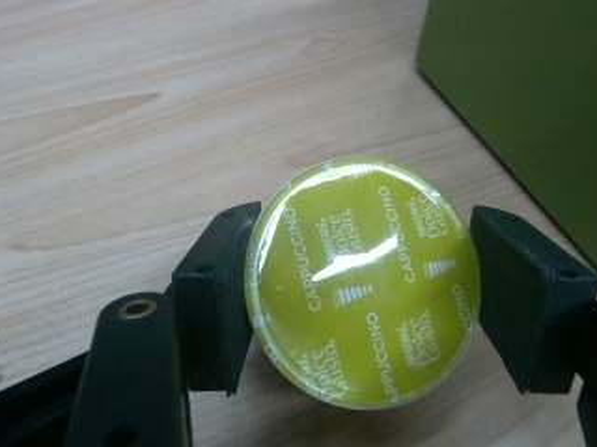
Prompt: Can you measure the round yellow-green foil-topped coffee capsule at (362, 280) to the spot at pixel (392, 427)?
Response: approx 43 mm

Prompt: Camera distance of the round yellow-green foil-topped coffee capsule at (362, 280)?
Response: Estimated at 86 mm.

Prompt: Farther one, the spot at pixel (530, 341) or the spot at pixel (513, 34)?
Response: It would be the spot at pixel (513, 34).

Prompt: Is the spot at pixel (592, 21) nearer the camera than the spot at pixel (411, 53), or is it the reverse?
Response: The nearer one is the spot at pixel (592, 21).

